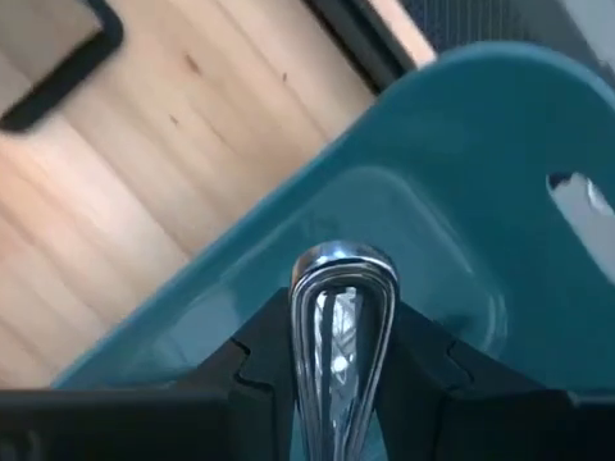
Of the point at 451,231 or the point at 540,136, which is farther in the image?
the point at 451,231

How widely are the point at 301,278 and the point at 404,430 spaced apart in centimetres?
3.4

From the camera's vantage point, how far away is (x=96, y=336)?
215mm

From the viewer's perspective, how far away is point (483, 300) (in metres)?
0.245

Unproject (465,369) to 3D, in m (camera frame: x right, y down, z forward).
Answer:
(0.024, 0.021, 0.064)

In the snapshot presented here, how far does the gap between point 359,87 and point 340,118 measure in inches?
0.79

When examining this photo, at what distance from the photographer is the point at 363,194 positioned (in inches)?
8.96

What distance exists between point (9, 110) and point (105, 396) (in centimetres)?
21.2

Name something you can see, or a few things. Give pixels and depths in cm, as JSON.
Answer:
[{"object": "silver knife", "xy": [336, 325], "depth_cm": 8.4}]

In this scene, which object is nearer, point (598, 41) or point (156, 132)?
point (156, 132)

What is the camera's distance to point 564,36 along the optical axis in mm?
243

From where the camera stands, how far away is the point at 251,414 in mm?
43

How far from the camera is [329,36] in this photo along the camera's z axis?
0.223 meters

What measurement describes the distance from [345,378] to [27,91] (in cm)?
19.7

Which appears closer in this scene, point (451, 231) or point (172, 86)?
point (172, 86)

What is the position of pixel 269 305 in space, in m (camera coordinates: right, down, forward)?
(-0.008, 0.016, 0.089)

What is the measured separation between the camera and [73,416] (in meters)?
0.034

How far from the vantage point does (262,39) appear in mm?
217
